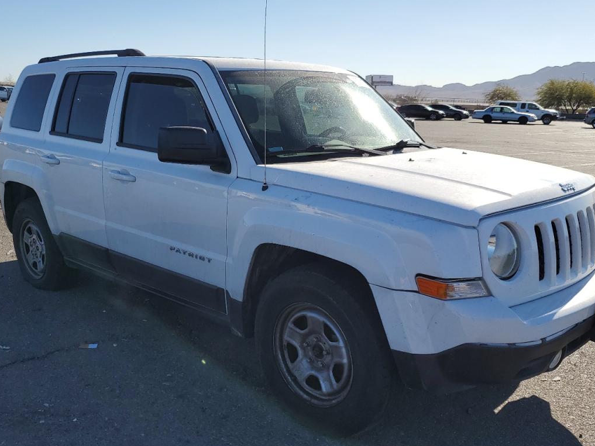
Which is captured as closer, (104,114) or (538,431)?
(538,431)

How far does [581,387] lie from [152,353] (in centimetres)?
286

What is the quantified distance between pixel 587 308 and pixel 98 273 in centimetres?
353

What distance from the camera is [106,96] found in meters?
4.71

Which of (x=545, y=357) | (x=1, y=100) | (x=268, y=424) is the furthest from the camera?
(x=1, y=100)

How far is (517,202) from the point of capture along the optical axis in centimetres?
303

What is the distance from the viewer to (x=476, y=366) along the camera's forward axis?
282cm

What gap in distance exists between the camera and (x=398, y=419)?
141 inches

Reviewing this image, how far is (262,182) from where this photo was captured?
11.6 ft

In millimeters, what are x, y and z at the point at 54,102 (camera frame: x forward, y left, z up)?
(5295, 2040, 1017)

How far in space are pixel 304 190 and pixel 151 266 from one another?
4.85 ft

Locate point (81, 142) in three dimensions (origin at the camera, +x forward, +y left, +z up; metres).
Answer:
(4.87, 1.67, 0.62)

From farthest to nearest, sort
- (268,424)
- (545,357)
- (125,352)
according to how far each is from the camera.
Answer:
(125,352), (268,424), (545,357)

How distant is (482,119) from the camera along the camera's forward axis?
5197 cm

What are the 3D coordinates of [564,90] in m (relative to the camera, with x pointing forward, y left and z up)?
(74.78, -31.57, 15.67)

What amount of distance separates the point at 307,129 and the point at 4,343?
270cm

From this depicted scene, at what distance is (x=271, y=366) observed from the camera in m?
3.57

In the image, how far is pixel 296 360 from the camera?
3.47 m

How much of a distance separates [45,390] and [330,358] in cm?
185

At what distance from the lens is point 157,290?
4.36 metres

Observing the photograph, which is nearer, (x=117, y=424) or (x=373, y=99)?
(x=117, y=424)

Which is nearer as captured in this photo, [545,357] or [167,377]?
[545,357]

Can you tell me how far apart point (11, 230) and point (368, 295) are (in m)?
4.18
